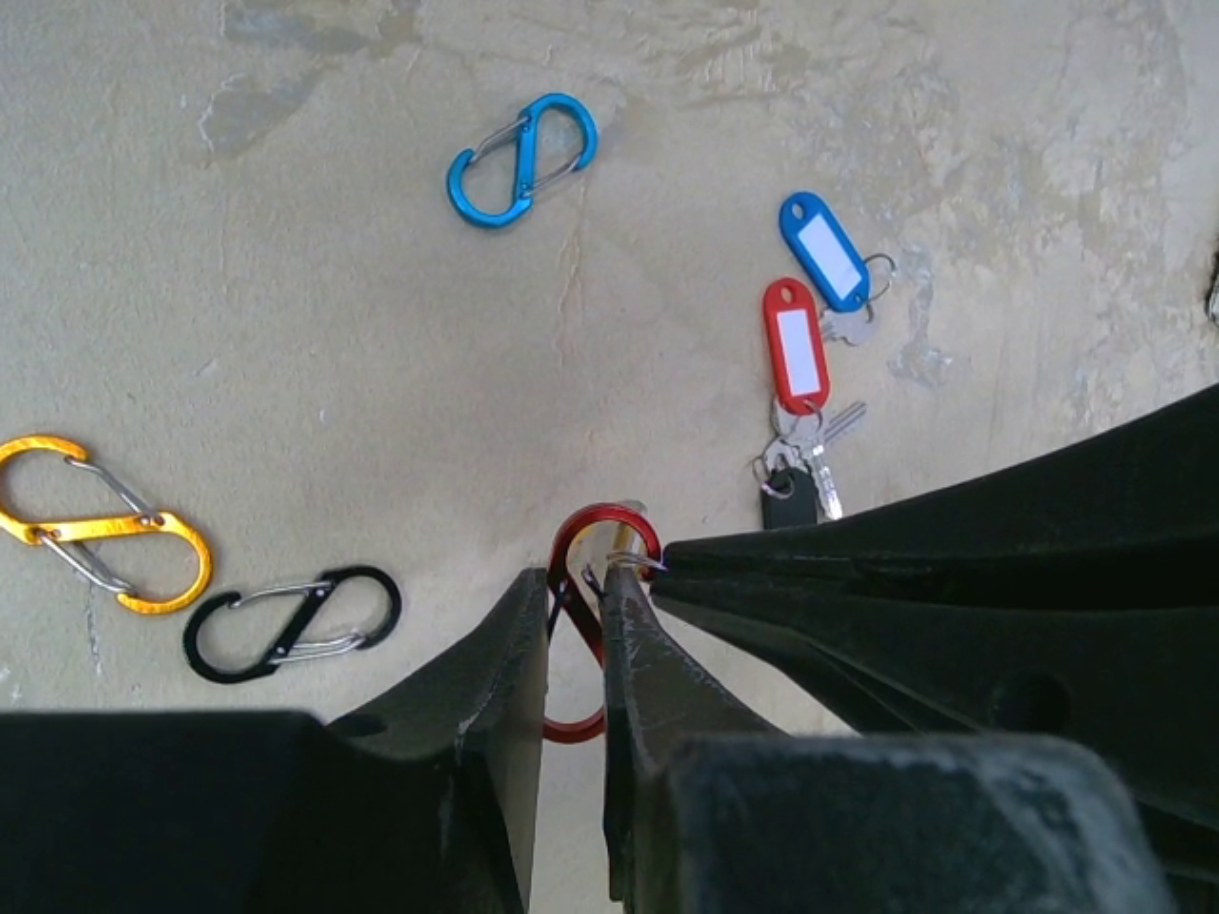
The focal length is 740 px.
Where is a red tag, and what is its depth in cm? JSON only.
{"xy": [789, 309], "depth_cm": 26.1}
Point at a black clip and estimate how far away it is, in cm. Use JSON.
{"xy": [286, 648], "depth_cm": 18.5}
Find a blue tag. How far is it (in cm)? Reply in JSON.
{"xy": [814, 237], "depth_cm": 26.5}
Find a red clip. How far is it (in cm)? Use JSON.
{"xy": [560, 581], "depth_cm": 13.7}
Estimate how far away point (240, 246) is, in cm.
18.1
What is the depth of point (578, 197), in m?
0.224
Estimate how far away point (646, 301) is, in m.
0.236
